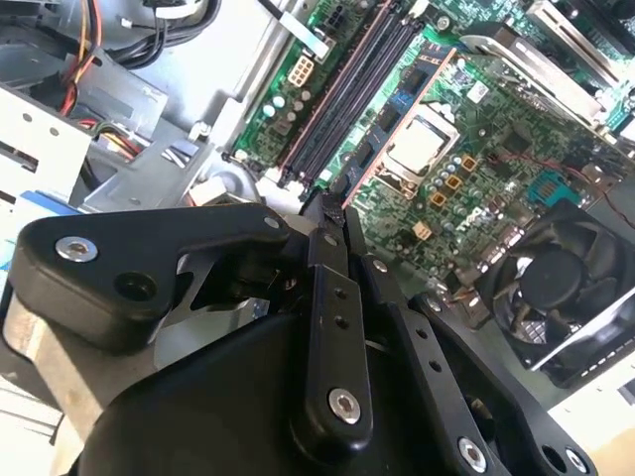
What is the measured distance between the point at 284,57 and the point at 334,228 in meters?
0.193

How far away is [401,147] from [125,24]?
21.9 centimetres

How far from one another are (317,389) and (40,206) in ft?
0.507

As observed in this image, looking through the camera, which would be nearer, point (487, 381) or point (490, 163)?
point (487, 381)

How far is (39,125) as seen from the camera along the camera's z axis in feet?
0.501

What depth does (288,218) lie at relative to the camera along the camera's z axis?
0.129m

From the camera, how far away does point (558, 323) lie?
23.7 centimetres

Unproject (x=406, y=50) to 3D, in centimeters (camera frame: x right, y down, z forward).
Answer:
(6.3, -13.1, 27.4)

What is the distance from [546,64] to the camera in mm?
218

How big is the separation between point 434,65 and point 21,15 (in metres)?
0.253

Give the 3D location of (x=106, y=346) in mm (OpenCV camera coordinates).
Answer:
(-36, 19, 66)

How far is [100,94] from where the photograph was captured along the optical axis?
24.5 cm

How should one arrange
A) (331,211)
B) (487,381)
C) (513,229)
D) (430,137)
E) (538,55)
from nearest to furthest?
(487,381) < (331,211) < (538,55) < (430,137) < (513,229)

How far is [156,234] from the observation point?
83 millimetres

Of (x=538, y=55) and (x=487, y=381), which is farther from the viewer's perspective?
(x=538, y=55)

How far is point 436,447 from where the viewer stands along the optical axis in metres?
0.064

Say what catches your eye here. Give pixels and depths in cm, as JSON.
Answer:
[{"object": "fan", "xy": [556, 288], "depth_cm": 25.0}]

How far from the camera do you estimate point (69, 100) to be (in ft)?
0.729
